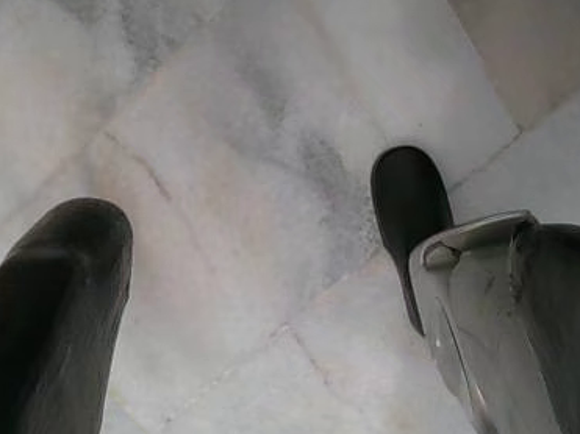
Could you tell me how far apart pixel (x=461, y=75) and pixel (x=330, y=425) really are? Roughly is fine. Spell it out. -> Thirty-nine centimetres
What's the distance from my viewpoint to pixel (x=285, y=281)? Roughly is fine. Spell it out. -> Sixty-seven centimetres
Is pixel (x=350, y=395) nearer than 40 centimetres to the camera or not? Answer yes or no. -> No
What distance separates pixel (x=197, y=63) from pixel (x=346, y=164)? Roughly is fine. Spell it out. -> Nineteen centimetres
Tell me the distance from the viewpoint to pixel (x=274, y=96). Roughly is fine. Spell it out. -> Sixty-five centimetres
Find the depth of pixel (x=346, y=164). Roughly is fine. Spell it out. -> Sixty-five centimetres
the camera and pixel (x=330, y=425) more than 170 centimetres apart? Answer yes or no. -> No
